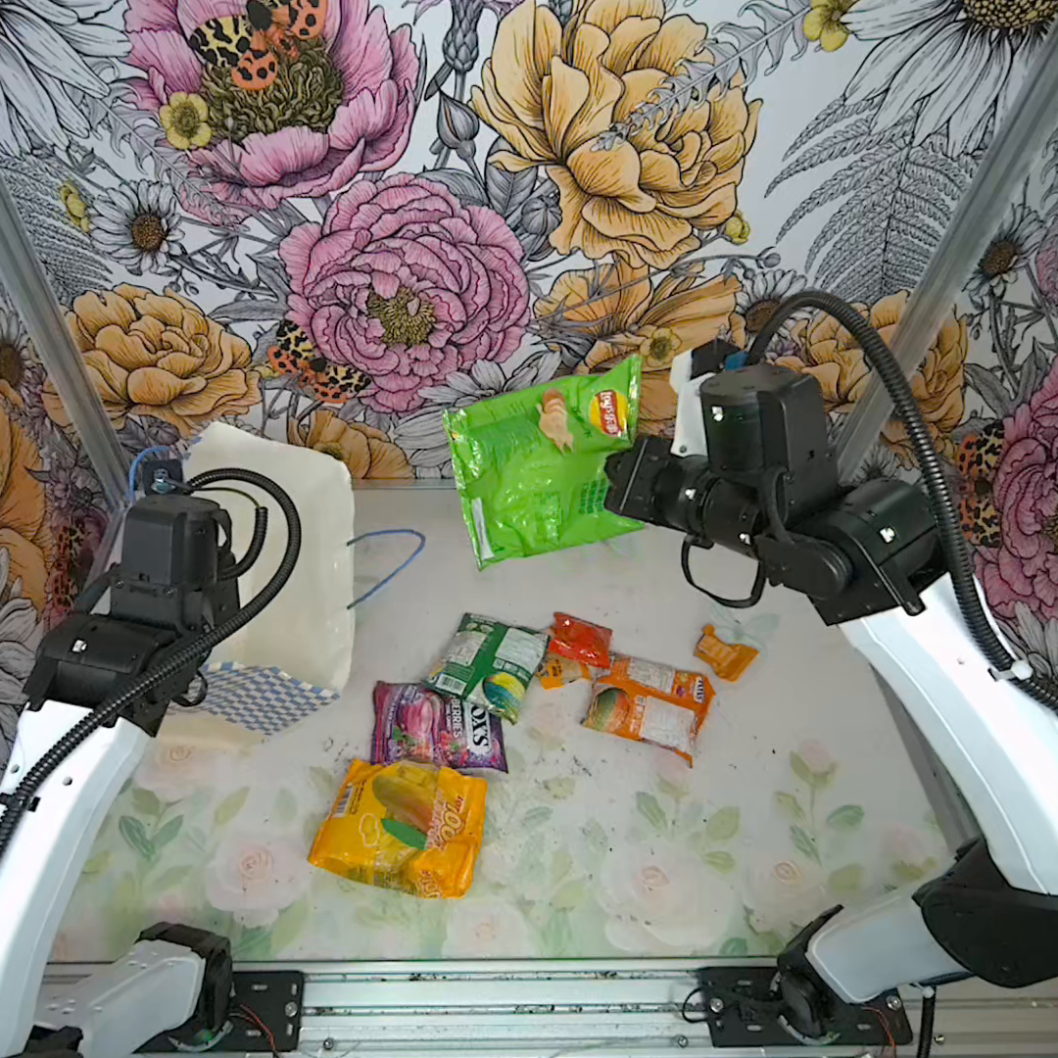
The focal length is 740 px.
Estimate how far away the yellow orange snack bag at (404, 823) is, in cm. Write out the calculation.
Physical size ≈ 17.5 cm
Endpoints: (329, 804), (480, 842)
Size in pixels = sqrt((480 - 329)^2 + (842 - 804)^2) = 156 px
Distance from the camera = focal length * physical size / size in pixels = 740 * 17.5 / 156 = 83.0 cm
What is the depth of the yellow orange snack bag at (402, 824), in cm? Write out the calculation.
Physical size ≈ 14.0 cm
Endpoints: (386, 888), (417, 761)
Size in pixels = sqrt((417 - 386)^2 + (888 - 761)^2) = 131 px
Distance from the camera = focal length * physical size / size in pixels = 740 * 14.0 / 131 = 79.1 cm
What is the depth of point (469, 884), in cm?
81.9
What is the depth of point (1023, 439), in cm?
87.7
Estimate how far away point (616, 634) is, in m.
1.053
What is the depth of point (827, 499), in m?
0.463
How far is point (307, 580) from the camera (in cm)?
82.6
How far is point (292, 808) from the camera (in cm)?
89.0
